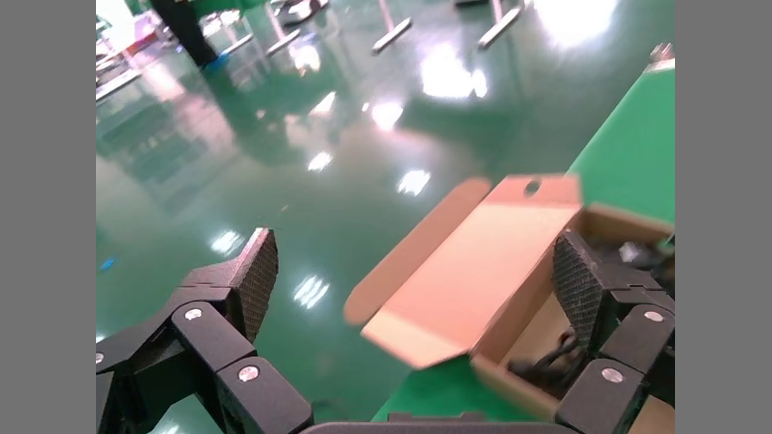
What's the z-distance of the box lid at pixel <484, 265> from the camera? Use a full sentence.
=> In camera coordinates, the box lid at pixel <484, 265> has a depth of 0.539 m.
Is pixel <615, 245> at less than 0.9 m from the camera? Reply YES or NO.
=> YES
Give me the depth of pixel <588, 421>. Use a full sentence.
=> Pixel <588, 421> lies at roughly 0.076 m from the camera.
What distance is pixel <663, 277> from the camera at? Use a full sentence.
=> From the look of it, pixel <663, 277> is 0.469 m from the camera.
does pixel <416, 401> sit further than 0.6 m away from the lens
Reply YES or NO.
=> NO
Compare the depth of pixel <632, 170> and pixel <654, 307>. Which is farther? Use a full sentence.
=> As for pixel <632, 170> and pixel <654, 307>, the farther away is pixel <632, 170>.
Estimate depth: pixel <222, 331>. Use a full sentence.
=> The image puts pixel <222, 331> at a depth of 0.102 m.
